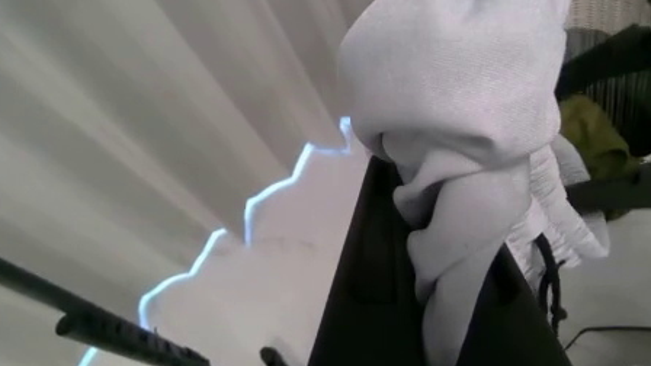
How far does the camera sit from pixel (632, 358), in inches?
29.1 inches.
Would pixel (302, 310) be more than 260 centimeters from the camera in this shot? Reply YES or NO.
NO
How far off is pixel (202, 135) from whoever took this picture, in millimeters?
Around 1263 millimeters.
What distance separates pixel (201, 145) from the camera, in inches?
Looks like 50.2 inches.
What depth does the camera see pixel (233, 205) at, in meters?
Looks like 1.429 meters.
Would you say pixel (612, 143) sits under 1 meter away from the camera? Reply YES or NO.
YES
